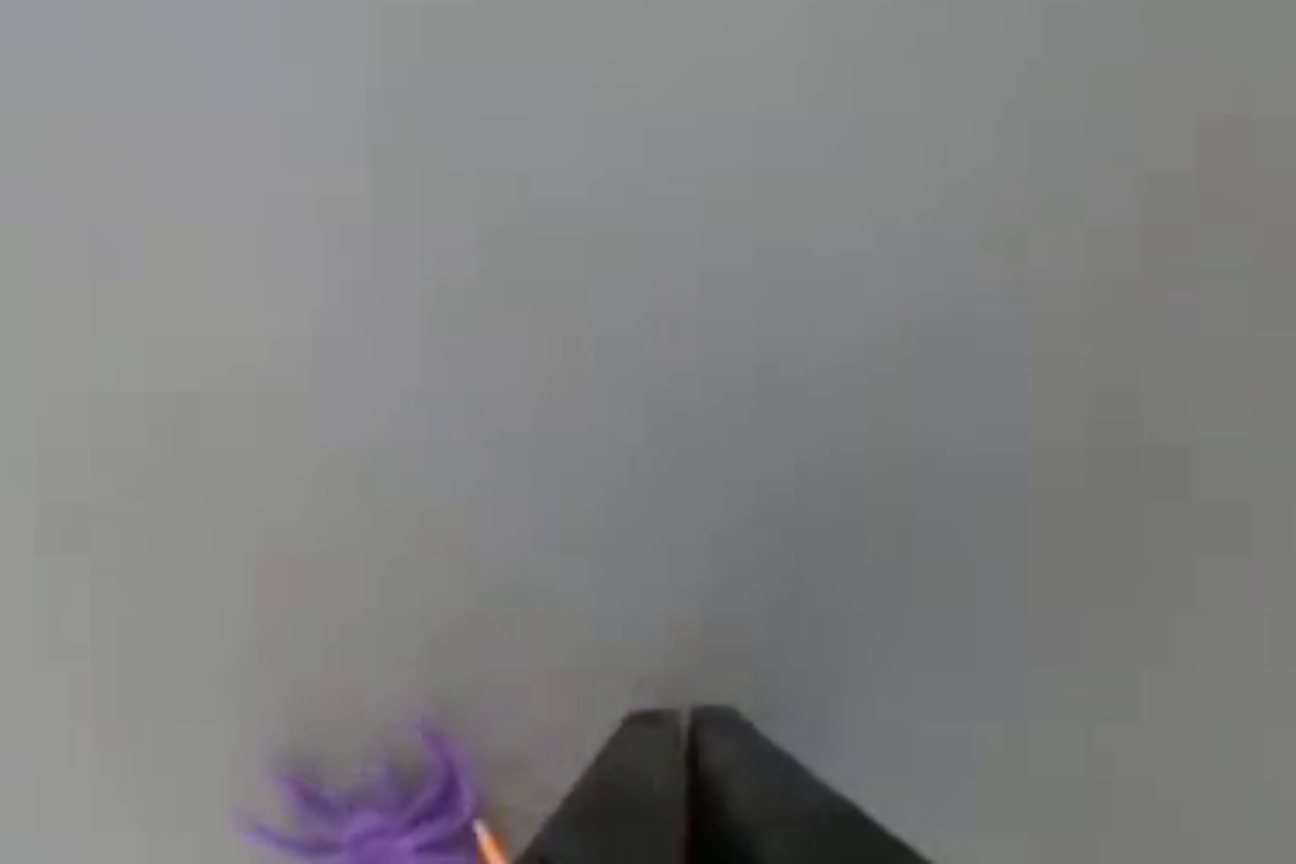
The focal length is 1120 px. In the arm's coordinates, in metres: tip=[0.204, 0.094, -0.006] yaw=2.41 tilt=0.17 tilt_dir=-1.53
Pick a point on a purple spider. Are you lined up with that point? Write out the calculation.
Purple spider: pixel (374, 844)
Where the gripper would land: (696, 738)
Offset right in the image ≈ -0.033 m
Offset up in the image ≈ -0.013 m
Image right, in the arm's axes = (cos(yaw), sin(yaw)) = (cos(2.41), sin(2.41)) = (-0.744, 0.668)
Image up, in the arm's axes = (-sin(yaw), cos(yaw)) = (-0.668, -0.744)
Move = offset right · image right + offset up · image up = -0.033 · (-0.744, 0.668) + (-0.013) · (-0.668, -0.744) = (0.033, -0.012) m
New position = tip + move = (0.204, 0.094) + (0.033, -0.012) = (0.237, 0.082) m
Distance to move = √(0.033² + (-0.012)²) = 0.035 m
Lined up (within 0.02 m)? 0.035 ≥ 0.02, so no
